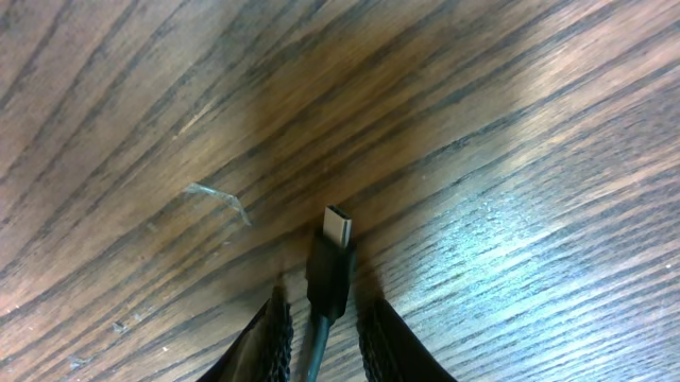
What is the distance between the camera and the spot at pixel <397, 291>? I need it in inches. -> Roughly 3.7 inches.
Range to the spot at pixel <133, 105>? I need it in inches. -> Roughly 3.0 inches.
Report the depth value at the spot at pixel <529, 359>. I need it in inches. -> Roughly 4.0 inches.
I'm trying to figure out if the spot at pixel <617, 71> or the spot at pixel <521, 322> is closer to the camera. Which? -> The spot at pixel <617, 71>.
Is the spot at pixel <273, 99> in excess of 1 inch from the lens? Answer yes or no. -> Yes.
distance from camera to the spot at pixel <574, 28>? I need it in inches. -> Roughly 2.7 inches.
I'd like to know the distance between the spot at pixel <529, 359> and the spot at pixel <617, 71>. I need it in inches. -> Roughly 3.2 inches.
